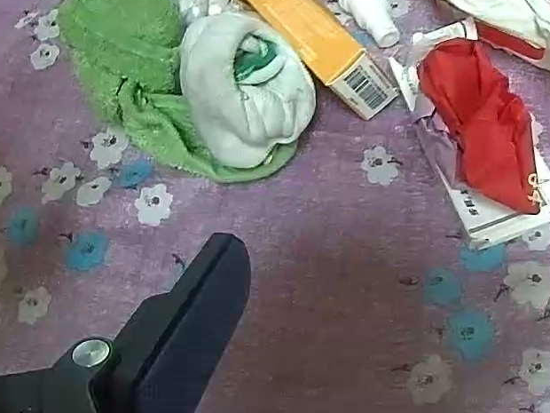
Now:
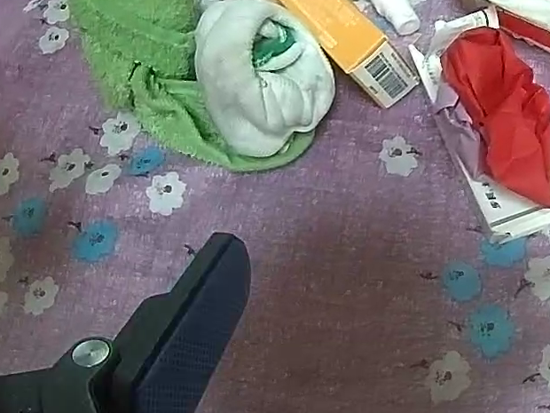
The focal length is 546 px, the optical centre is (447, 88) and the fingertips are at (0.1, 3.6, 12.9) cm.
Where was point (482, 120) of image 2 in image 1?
[458, 129]
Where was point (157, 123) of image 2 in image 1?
[145, 136]
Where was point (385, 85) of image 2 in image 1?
[365, 97]
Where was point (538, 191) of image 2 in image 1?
[515, 198]
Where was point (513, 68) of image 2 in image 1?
[489, 78]
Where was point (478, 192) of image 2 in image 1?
[457, 199]
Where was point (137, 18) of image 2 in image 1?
[123, 34]
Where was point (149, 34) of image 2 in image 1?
[136, 49]
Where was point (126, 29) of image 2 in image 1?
[113, 45]
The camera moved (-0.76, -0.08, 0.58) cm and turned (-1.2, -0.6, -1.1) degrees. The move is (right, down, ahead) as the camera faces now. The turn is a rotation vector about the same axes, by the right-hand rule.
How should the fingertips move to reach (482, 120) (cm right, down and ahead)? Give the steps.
Match in image 1: (458, 129)
Lens distortion: small
Without the rotation = (458, 129) rotated by (1.2, 0.6, 1.1) degrees = (463, 118)
Parallax in x = 463 − 482 = -19 px
Pixels from centre = 463 − 447 = 16 px
Depth = (focal length × move right − pixels from centre × move ahead) / parallax = (546 × (-0.76) − 16 × 0.58) / (-19) = (-414.96 − 9.28) / (-19) = -424.24 / (-19) = 22.3 cm
Right of the camera = (x − centre x) × depth / focal length = (482 − 447) × 22.3 / 546 = 1.4 cm
Down from the camera = (y − centre y) × depth / focal length = (120 − 88) × 22.3 / 546 = 1.3 cm
From the fingertips = (right, down, depth) − fingertips = (1.4, 1.3, 22.3) − (0.1, 3.6, 12.9) = (1.3, -2.3, 9.4) cm
Between the fingers? no
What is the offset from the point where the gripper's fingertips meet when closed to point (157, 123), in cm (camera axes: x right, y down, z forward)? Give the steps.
Match in image 1: (145, 136)
Lens distortion: too large to triangulate
Depth by eye ≈ 22.6 cm
Right of the camera ≈ -13.4 cm
Down from the camera ≈ 1.6 cm
From the fingertips = (right, down, depth) − fingertips = (-13.4, 1.6, 22.6) − (0.1, 3.6, 12.9) = (-13.5, -2.0, 9.7) cm
Between the fingers? no
